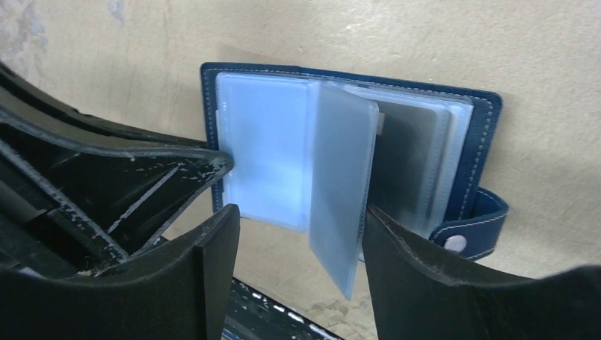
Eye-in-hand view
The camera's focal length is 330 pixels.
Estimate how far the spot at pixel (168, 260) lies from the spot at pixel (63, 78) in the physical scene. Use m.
~0.287 m

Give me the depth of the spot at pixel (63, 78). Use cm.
Depth: 28.5 cm.

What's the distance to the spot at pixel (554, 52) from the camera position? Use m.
About 0.130 m from the camera.

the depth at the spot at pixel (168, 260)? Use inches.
The camera is 3.2 in from the spot at pixel (168, 260).

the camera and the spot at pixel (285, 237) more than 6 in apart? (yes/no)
Yes

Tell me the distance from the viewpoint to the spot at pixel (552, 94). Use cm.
Depth: 13.4 cm.

